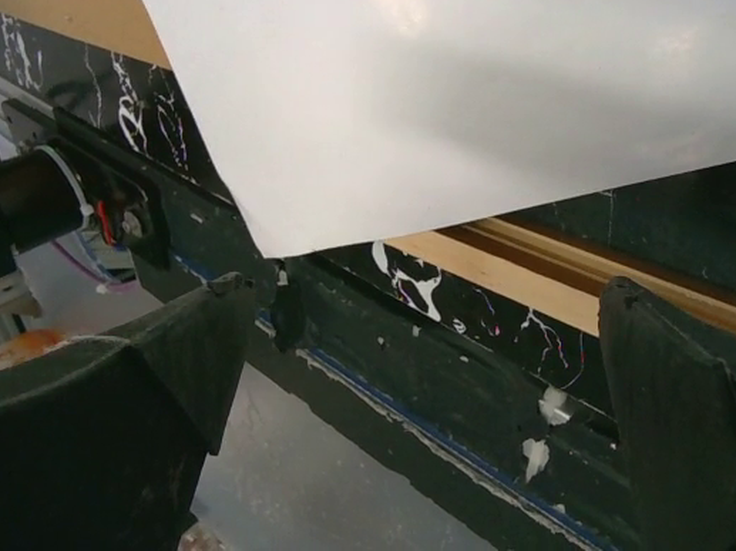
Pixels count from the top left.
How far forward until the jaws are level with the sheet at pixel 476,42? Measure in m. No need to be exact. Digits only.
0.08

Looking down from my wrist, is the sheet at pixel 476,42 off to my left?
nope

